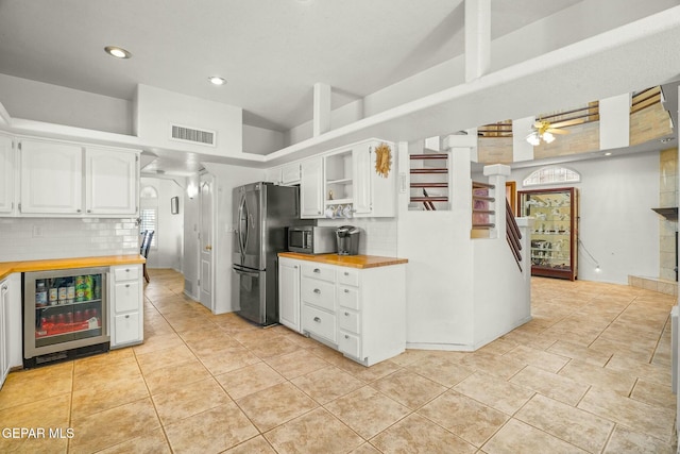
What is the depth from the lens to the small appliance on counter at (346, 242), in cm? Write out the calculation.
Edge pixels: (347, 225), (347, 255)
True size parallel to the image plane ≈ 34.6 cm
Size in pixels = 255 - 225 = 30 px
Focal length ≈ 320 px
Distance from the camera = focal length × true size / size in pixels = 320 × 34.6 / 30 = 369.1 cm
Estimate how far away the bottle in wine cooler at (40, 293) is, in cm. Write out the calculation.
Edge pixels: (41, 279), (41, 307)
True size parallel to the image plane ≈ 26.3 cm
Size in pixels = 307 - 279 = 28 px
Distance from the camera = focal length × true size / size in pixels = 320 × 26.3 / 28 = 300.6 cm
